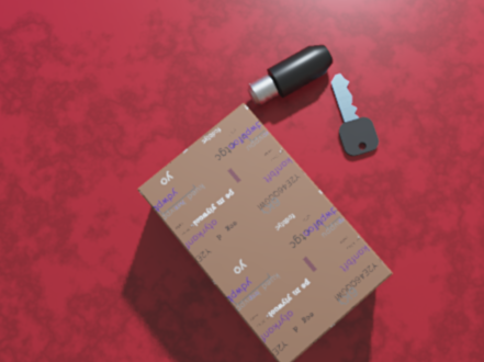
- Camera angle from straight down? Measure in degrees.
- roughly 10°
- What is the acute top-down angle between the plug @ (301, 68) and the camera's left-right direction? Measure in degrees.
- roughly 30°
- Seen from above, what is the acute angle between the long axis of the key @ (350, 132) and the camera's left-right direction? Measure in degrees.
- roughly 74°
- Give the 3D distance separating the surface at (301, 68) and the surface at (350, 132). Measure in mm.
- roughly 41 millimeters
